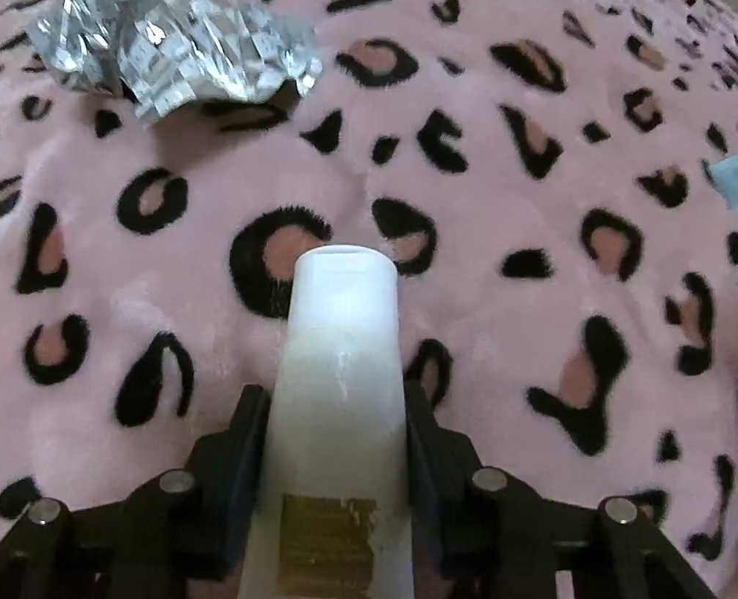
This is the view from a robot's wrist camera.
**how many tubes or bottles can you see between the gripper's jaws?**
there is one between the jaws.

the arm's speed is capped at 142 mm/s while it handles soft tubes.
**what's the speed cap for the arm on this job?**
142 mm/s

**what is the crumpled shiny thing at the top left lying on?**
it's lying on a pink leopard-print blanket.

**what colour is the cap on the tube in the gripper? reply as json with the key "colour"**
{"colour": "white"}

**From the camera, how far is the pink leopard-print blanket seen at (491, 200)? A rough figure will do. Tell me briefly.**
Estimated at 0.15 meters.

